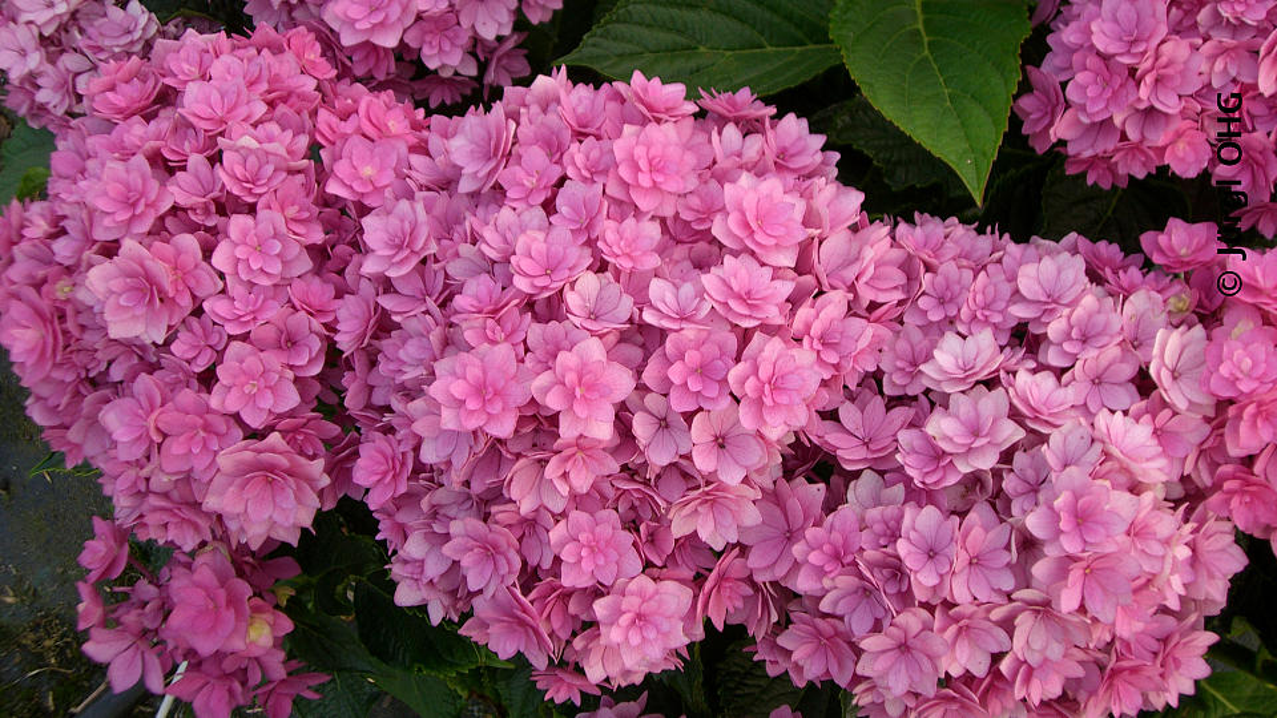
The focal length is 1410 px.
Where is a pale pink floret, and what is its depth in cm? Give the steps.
Position in the image: (265, 491)
Endpoints: (205, 496), (327, 484)
Size in the image = sqrt((327 - 205)^2 + (496 - 484)^2) = 123 px
Physical size ≈ 3.8 cm
Distance from the camera = focal length * physical size / size in the image = 1410 * 3.8 / 123 = 43.6 cm
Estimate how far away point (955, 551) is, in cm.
40.5
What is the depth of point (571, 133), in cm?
46.2
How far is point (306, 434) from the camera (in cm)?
45.0
